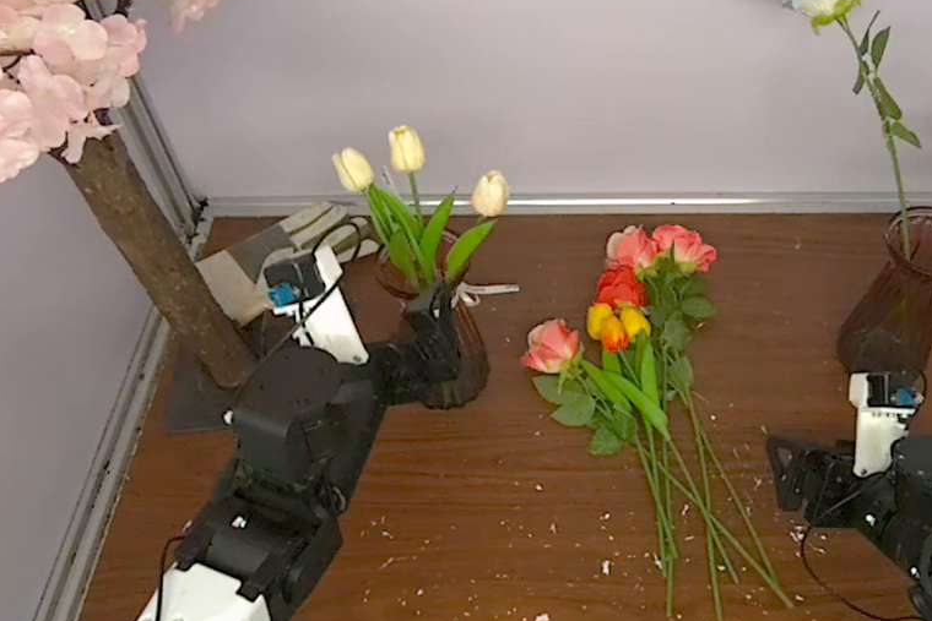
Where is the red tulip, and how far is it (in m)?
(622, 287), 1.078 m
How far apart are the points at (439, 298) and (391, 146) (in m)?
0.214
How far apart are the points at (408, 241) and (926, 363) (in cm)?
60.5
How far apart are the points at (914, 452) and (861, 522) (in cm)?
10.3
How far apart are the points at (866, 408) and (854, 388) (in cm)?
2.2
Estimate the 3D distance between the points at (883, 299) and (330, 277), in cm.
60.5
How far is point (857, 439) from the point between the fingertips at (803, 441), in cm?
10.1
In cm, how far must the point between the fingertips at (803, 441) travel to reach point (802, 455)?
10.2
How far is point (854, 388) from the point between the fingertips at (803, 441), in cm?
10.2
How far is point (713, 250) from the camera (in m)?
1.134
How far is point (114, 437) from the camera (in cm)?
106.7
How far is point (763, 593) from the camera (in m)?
0.885
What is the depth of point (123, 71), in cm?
58.3
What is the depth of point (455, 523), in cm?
94.2
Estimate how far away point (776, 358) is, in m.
1.063
